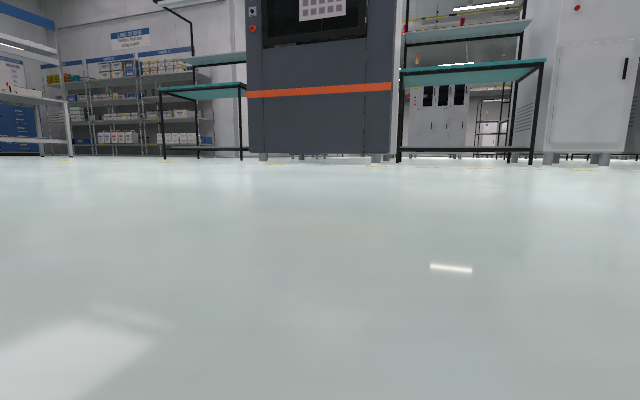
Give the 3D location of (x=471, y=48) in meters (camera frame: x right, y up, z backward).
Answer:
(4.819, 4.819, -9.254)

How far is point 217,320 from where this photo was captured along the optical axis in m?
0.118

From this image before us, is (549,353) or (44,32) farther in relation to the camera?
(44,32)

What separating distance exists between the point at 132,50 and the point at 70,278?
24.082ft

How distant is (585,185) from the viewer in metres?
0.693

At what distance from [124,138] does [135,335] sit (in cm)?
677.7

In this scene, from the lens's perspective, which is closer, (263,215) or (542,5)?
(263,215)

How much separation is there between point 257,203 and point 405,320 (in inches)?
12.22

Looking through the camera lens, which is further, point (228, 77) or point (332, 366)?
point (228, 77)

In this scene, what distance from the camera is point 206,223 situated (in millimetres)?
284

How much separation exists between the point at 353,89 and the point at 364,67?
188mm

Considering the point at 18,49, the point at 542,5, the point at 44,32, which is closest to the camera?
the point at 542,5

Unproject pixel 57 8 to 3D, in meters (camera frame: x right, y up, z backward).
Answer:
(-5.617, 4.098, -6.226)

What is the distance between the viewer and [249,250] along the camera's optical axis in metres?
0.205

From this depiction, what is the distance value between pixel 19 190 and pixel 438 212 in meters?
0.699

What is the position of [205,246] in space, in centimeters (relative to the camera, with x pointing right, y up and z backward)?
(-8.4, -3.4, -21.3)

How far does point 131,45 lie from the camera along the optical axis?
18.968 ft

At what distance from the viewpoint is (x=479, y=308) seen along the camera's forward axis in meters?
0.129

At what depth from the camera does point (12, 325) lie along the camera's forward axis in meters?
0.114

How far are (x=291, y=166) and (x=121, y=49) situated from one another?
6363mm

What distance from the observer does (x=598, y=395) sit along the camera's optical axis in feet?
0.271

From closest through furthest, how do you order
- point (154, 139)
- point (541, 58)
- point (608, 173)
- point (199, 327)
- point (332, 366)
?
point (332, 366) < point (199, 327) < point (608, 173) < point (541, 58) < point (154, 139)

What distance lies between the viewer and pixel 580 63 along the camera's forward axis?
2.074m
